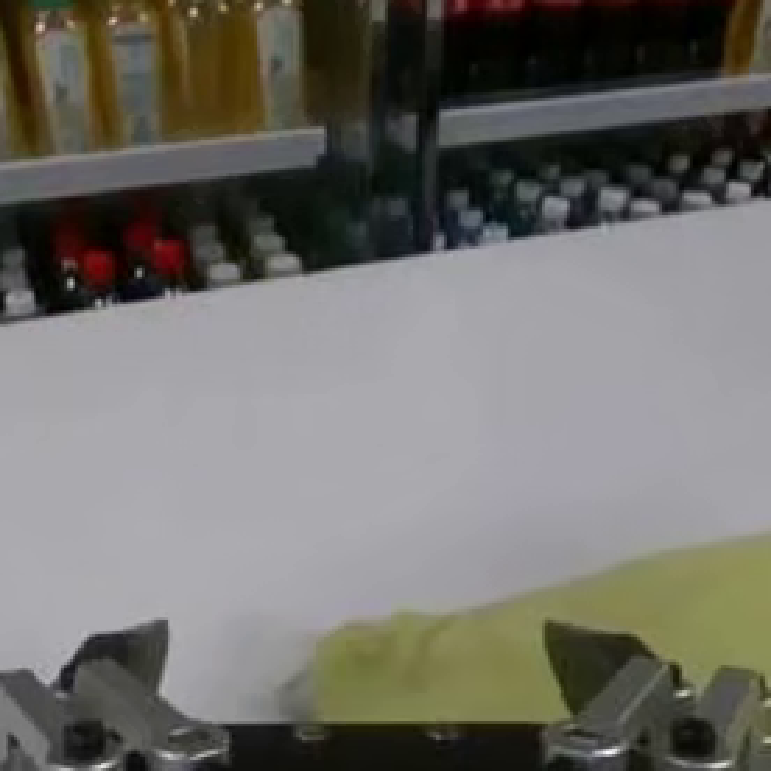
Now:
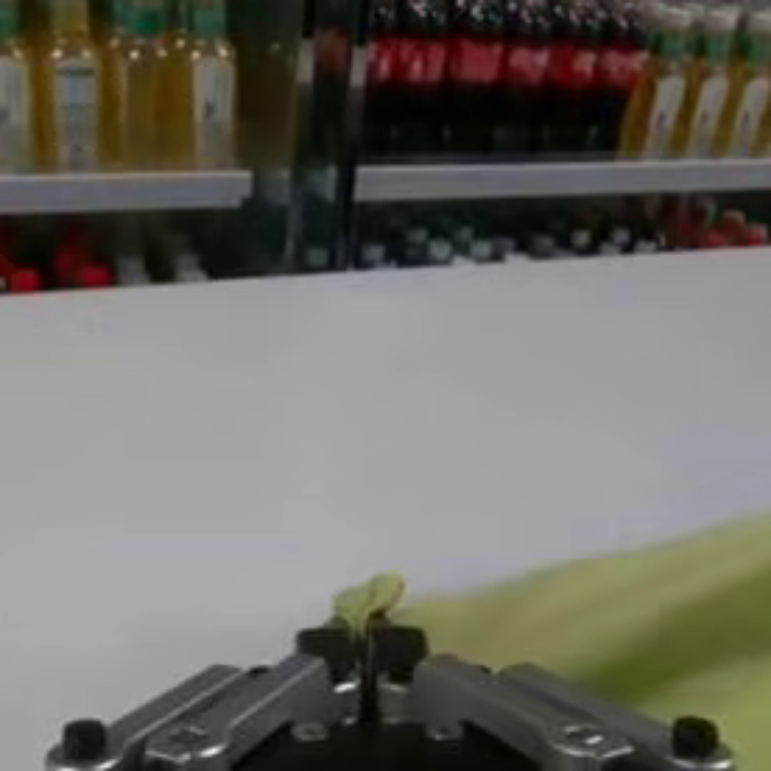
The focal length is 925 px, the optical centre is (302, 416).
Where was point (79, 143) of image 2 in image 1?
[142, 114]
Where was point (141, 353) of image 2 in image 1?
[238, 375]
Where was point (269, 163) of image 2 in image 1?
[343, 115]
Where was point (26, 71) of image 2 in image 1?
[82, 42]
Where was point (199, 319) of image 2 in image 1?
[298, 326]
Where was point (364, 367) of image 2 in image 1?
[489, 372]
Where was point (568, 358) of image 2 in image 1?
[722, 342]
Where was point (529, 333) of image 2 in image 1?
[671, 313]
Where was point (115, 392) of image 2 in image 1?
[215, 428]
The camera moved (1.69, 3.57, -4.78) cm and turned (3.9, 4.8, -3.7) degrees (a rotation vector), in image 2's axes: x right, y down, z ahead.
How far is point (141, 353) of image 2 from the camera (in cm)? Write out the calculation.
In image 1: (238, 375)
Lens distortion: small
With the camera's turn undone = (238, 375) rotated by (-3.9, -4.8, 3.7) degrees = (160, 431)
Shift in y = 431 − 353 = 78 px
Pixels from centre = 431 − 416 = 15 px
Depth = (focal length × move down − pixels from centre × move ahead) ÷ shift = (925 × 3.57 − 15 × (-4.78)) ÷ 78 = (3302.25 − (-71.7)) ÷ 78 = 3373.95 ÷ 78 = 43.3 cm
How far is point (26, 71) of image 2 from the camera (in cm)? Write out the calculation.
In image 1: (82, 42)
Lens distortion: small
With the camera's turn undone = (82, 42) rotated by (-3.9, -4.8, 3.7) degrees = (28, 90)
Shift in y = 90 − 71 = 19 px
Pixels from centre = 90 − 416 = -326 px
Depth = (focal length × move down − pixels from centre × move ahead) ÷ shift = (925 × 3.57 − (-326) × (-4.78)) ÷ 19 = (3302.25 − 1558.28) ÷ 19 = 1743.97 ÷ 19 = 91.8 cm
